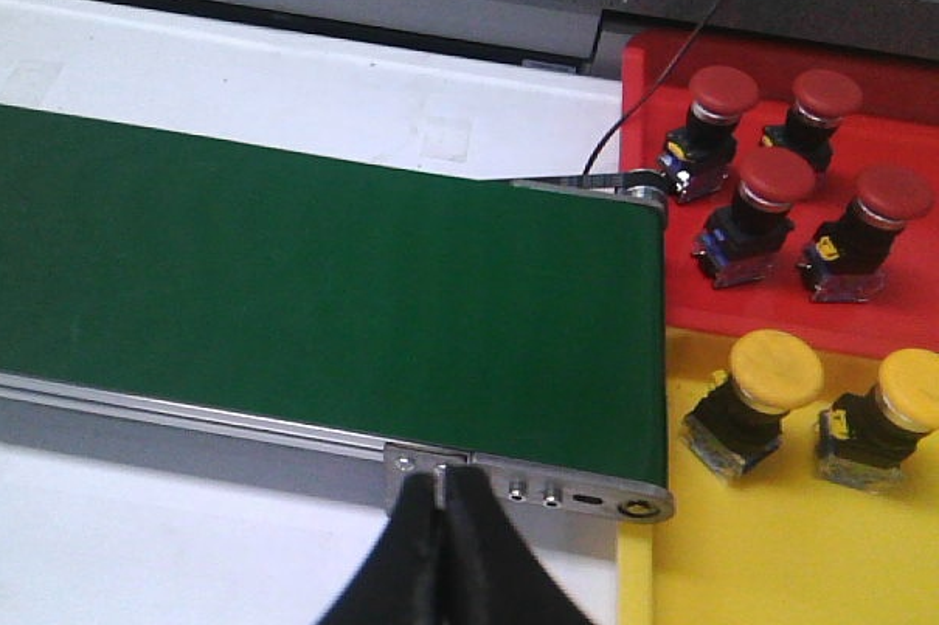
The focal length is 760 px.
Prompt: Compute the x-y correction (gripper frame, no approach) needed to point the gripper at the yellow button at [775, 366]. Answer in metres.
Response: right: 0.138 metres and down: 0.057 metres

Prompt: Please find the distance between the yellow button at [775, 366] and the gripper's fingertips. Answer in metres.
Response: 0.240 metres

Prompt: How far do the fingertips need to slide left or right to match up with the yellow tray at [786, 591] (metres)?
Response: right: 0.150 metres

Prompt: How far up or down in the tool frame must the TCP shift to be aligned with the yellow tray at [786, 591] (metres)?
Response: down: 0.157 metres

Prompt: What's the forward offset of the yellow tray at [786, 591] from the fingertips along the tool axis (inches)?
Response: 6.8 inches

